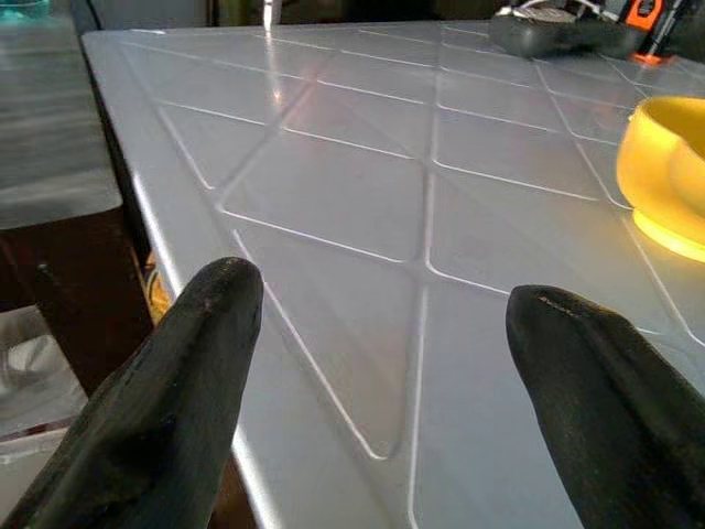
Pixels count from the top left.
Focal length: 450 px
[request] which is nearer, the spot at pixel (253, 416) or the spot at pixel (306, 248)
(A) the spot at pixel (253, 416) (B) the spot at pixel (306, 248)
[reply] A
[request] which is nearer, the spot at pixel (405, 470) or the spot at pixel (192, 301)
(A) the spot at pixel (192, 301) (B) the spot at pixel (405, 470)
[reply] A
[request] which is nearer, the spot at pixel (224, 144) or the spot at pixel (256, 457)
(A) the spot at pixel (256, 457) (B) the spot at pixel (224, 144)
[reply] A
